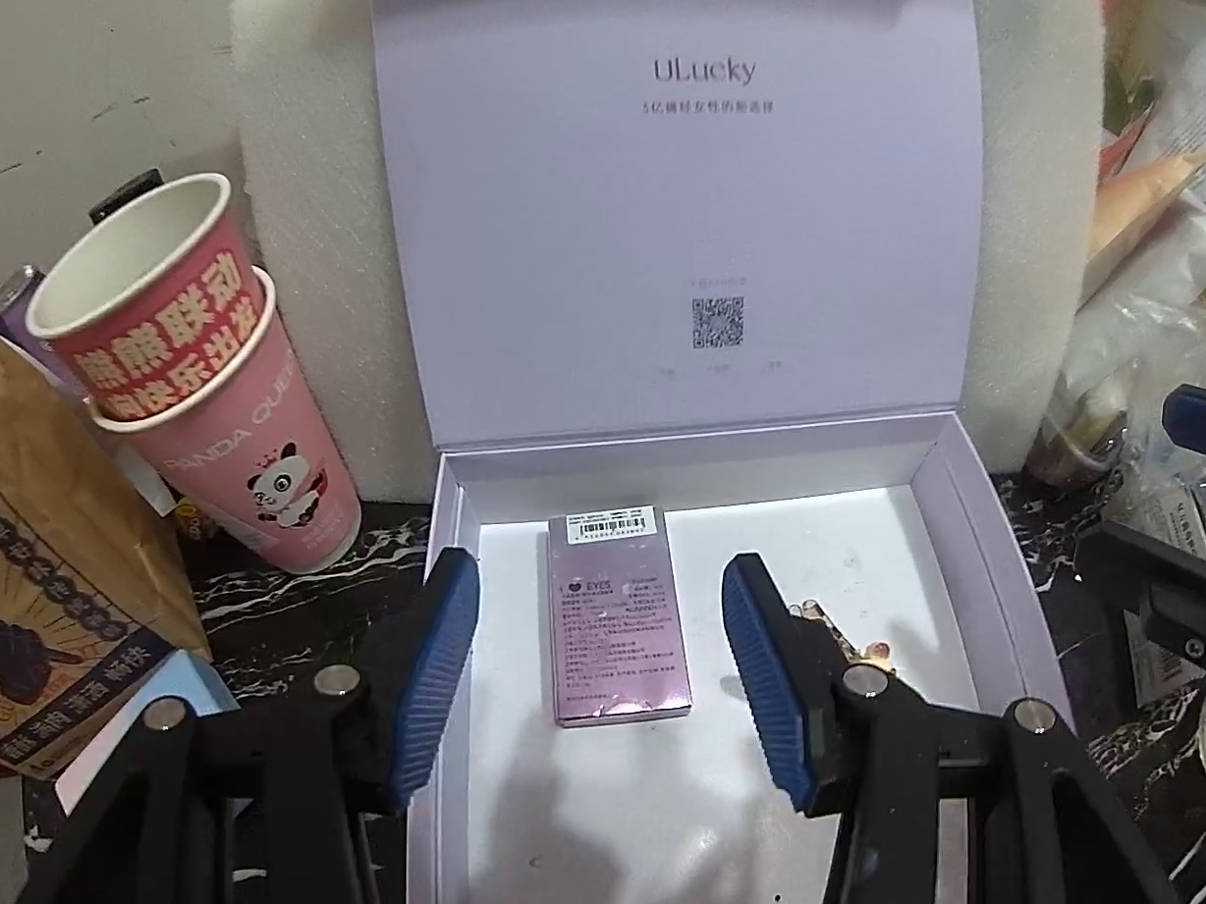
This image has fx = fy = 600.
The camera sees the lilac gift box @ [676, 52] at a depth of 6.9 in.
The physical width of the small purple carton comes out to 2.0 in.
The distance of the small purple carton @ [610, 566] from the lilac gift box @ [676, 52] is about 7.8 in.
